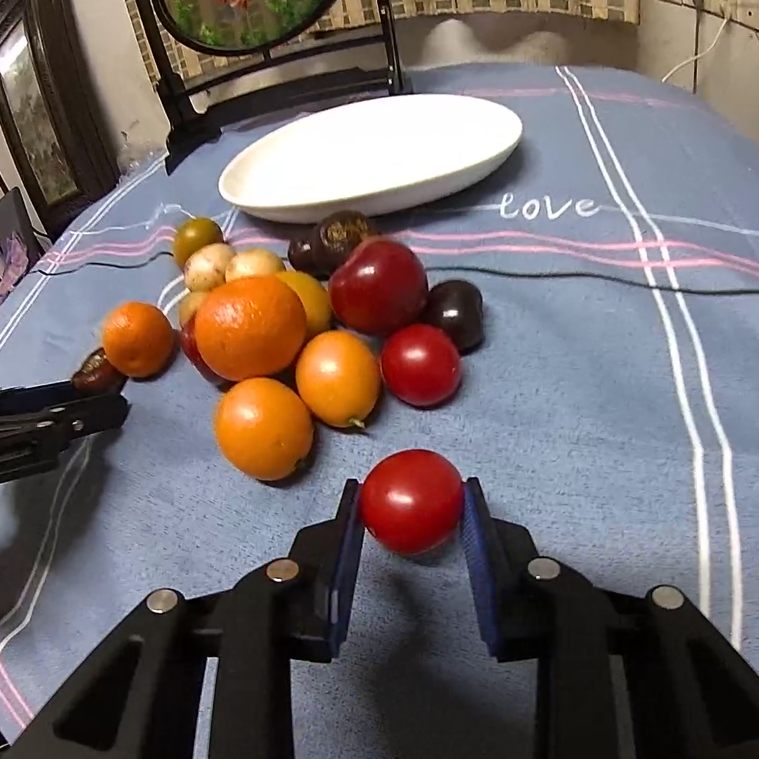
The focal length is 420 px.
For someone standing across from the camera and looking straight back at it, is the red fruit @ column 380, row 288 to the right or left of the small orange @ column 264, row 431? left
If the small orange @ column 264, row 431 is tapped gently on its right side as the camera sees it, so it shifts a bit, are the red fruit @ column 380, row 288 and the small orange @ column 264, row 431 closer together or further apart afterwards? further apart
